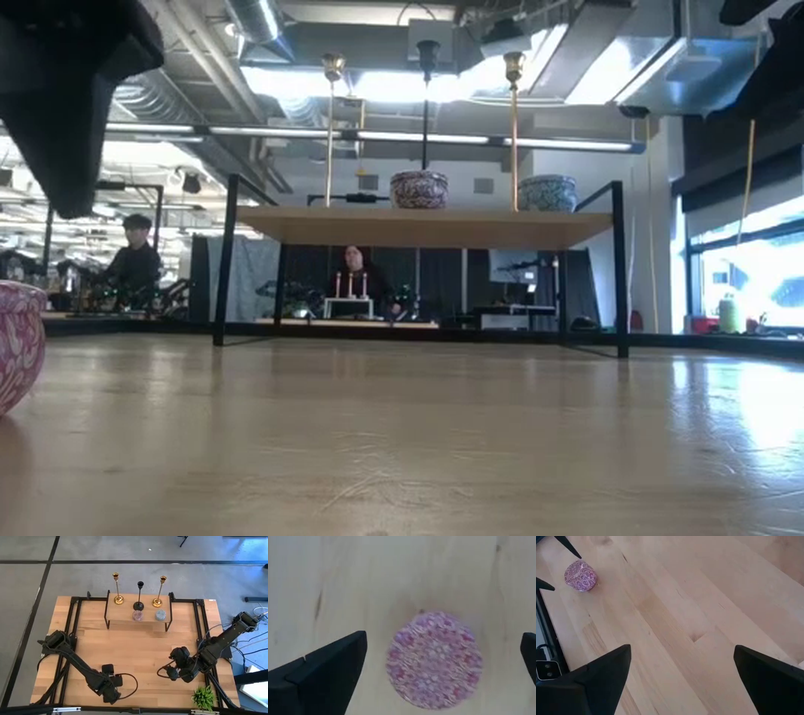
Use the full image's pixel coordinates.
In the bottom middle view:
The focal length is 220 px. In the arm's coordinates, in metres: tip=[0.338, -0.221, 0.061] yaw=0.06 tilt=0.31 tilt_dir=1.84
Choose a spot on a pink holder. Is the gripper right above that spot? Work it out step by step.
Pink holder: pixel (434, 659)
Spot straight below the gripper: (442, 632)
Gap right in the picture ≈ -0.005 m
Gap up in the picture ≈ -0.018 m
Picture right, in the arm's axes = (cos(yaw), sin(yaw)) = (cos(0.06), sin(0.06)) = (0.998, 0.060)
Picture up, in the arm's axes = (-sin(yaw), cos(yaw)) = (-0.060, 0.998)
Move = gap right × picture right + gap up × picture up = -0.005 × (0.998, 0.060) + (-0.018) × (-0.060, 0.998) = (-0.004, -0.018) m
Goal = tip + move = (0.338, -0.221) + (-0.004, -0.018) = (0.334, -0.239) m
Distance to move = √((-0.004)² + (-0.018)²) = 0.018 m
Lined up (within 0.02 m)? 0.018 < 0.02, so yes
